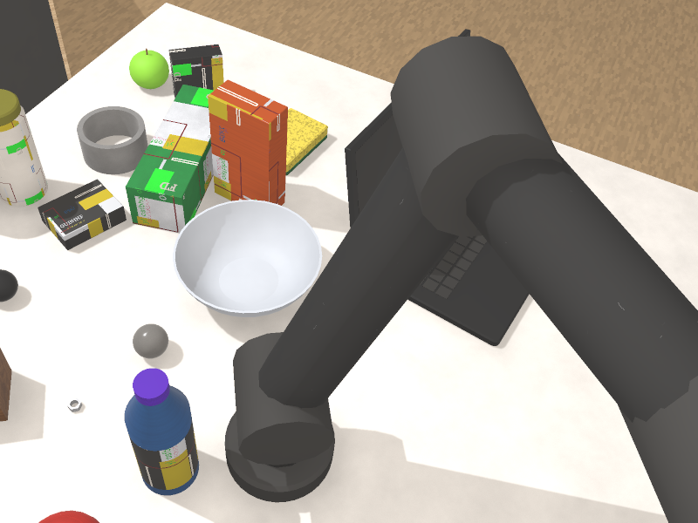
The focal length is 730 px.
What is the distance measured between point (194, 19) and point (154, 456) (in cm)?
86.8

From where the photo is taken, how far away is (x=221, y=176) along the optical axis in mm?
984

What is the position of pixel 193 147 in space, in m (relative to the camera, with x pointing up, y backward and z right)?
(0.152, -0.970, -0.208)

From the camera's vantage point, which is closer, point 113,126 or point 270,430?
point 270,430

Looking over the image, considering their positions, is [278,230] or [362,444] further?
[278,230]

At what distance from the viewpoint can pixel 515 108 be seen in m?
0.42

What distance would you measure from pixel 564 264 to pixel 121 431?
554 mm

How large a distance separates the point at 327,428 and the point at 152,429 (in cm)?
15.5

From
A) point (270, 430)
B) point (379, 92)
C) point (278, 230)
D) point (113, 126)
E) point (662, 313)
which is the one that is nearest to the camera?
point (662, 313)

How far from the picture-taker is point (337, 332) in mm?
565

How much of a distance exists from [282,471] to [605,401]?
1.294 ft

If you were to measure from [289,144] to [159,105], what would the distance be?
229 mm

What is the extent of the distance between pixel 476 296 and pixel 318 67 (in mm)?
524

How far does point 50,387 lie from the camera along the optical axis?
2.643ft

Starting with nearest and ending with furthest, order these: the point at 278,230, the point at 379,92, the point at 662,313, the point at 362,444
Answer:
the point at 662,313
the point at 362,444
the point at 278,230
the point at 379,92

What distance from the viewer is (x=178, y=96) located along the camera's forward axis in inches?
40.74

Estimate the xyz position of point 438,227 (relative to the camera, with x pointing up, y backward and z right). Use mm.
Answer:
(21, -457, 56)

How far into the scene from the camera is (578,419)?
84.0 centimetres

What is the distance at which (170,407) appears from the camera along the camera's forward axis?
2.106 feet

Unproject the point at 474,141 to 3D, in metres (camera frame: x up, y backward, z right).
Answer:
(0.067, -0.405, 0.070)

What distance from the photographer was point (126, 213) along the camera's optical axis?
3.209 feet

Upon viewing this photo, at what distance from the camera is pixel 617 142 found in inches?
104.82
